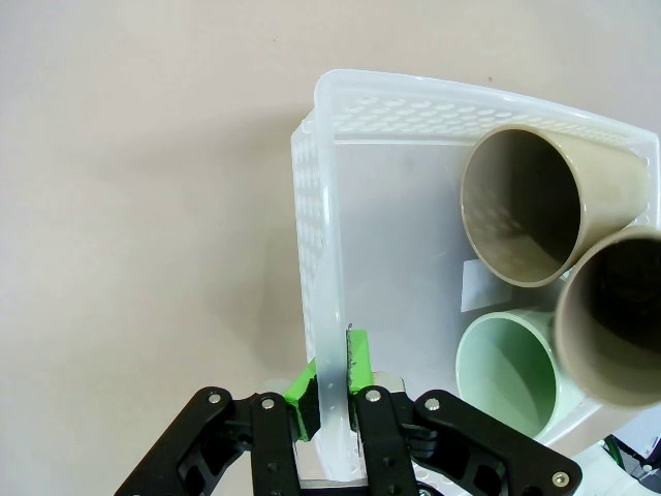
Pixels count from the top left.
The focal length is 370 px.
In this photo, does the surface at x=232, y=94 lie less than 0.49 m from the point the shot was taken from? Reply YES or NO.
YES.
Who's farther from the camera here, the surface at x=377, y=116 or the surface at x=450, y=36?
The surface at x=450, y=36.
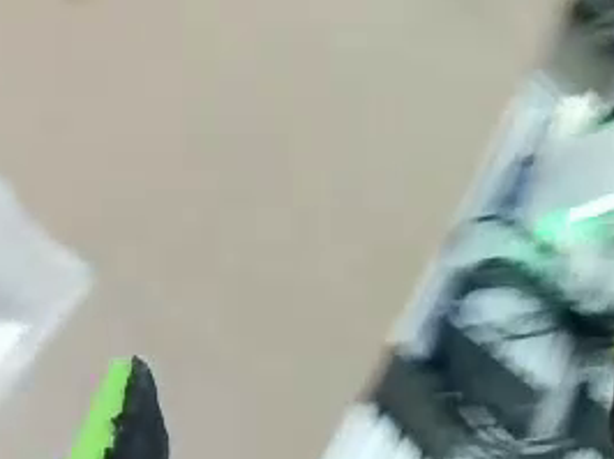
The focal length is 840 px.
In this photo, does the surface at x=255, y=137 lie less than 0.3 m from the point the shot was taken from? Reply YES or NO.
NO.
Who's farther from the camera here, the surface at x=578, y=227 or the surface at x=49, y=414?
The surface at x=578, y=227.
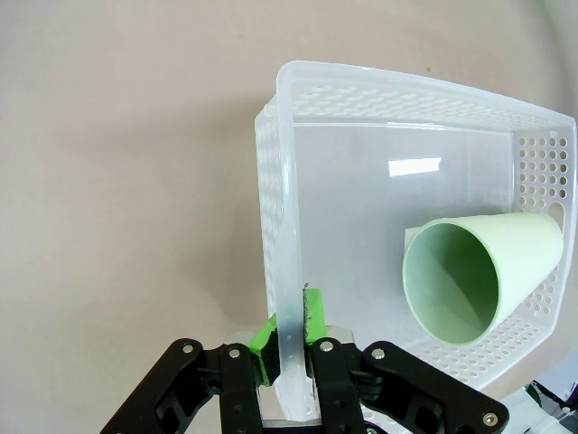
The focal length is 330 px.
In this photo, does the surface at x=99, y=165 lie less than 0.4 m from the point the shot was taken from? Reply YES or NO.
YES.
Who's farther from the camera here, the surface at x=371, y=357 or the surface at x=166, y=200?
The surface at x=166, y=200.
